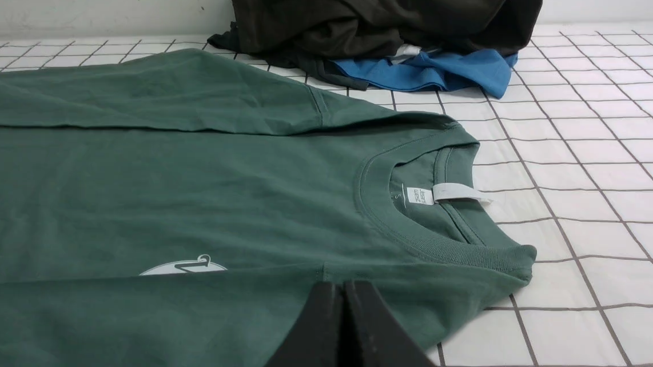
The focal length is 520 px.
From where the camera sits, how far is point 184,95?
52.2 cm

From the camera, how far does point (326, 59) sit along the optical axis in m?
0.600

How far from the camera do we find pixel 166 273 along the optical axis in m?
0.335

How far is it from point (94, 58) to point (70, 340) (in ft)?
1.565

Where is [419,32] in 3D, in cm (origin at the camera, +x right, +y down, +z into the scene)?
(10.6, -17.1, 59.2)

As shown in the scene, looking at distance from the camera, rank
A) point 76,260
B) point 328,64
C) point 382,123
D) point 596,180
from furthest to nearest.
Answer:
point 328,64 → point 382,123 → point 596,180 → point 76,260

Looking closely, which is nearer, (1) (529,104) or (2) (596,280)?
(2) (596,280)

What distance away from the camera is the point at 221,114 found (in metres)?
0.512

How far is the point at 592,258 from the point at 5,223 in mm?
414

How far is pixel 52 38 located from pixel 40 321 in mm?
572

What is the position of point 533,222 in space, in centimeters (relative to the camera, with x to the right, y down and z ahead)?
(14.9, 2.8, 37.4)

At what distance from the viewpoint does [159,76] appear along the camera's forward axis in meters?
0.510

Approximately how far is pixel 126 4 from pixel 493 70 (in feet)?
1.661

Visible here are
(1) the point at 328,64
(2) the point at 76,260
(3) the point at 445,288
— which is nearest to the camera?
(3) the point at 445,288

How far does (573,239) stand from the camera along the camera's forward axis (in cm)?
35.6

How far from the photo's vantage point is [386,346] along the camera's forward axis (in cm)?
8.5

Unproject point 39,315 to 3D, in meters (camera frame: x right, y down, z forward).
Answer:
(-0.170, 0.078, 0.308)

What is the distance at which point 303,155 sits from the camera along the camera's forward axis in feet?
1.502

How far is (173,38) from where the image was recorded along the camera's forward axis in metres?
0.734

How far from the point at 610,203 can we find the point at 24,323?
40.2cm

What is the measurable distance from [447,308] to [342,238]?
9.7 cm

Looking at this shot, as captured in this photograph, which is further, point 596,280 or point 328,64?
point 328,64
